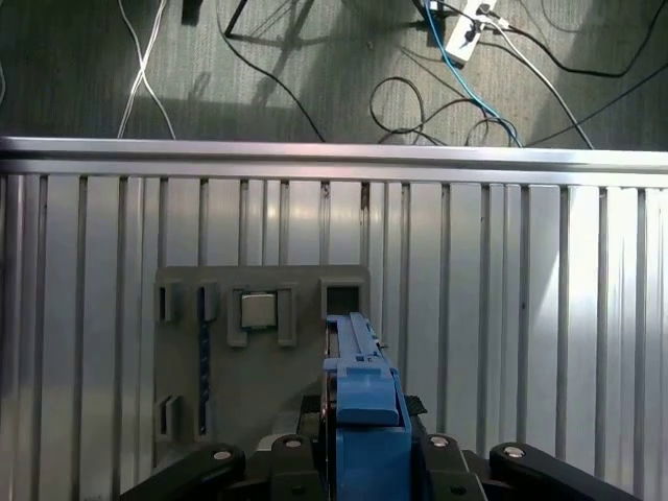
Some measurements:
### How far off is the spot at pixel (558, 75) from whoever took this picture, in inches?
Approximately 50.3 in.

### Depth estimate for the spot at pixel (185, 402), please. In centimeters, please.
39.5 cm.

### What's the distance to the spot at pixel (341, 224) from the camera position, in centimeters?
Close to 41.1 cm.

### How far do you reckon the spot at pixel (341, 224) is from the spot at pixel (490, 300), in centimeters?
It's about 16.5 cm.

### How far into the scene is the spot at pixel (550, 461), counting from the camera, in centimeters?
Depth: 10.3 cm.

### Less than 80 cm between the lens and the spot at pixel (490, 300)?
yes

